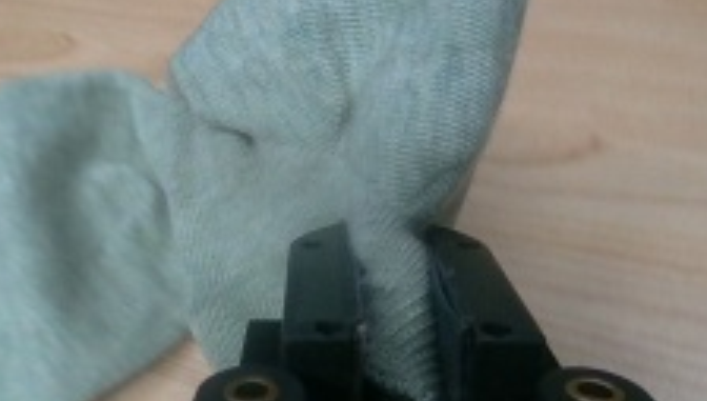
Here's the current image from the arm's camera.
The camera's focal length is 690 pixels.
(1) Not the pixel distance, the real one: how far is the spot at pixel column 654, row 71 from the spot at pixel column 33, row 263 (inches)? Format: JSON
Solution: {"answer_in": 7}
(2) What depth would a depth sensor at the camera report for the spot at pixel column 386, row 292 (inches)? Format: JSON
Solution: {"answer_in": 4}
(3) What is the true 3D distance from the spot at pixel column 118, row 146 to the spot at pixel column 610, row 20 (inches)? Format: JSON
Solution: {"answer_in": 6}
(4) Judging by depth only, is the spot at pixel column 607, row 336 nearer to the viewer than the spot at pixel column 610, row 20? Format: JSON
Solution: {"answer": true}
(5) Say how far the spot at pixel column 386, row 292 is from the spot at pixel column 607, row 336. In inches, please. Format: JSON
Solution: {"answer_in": 3}
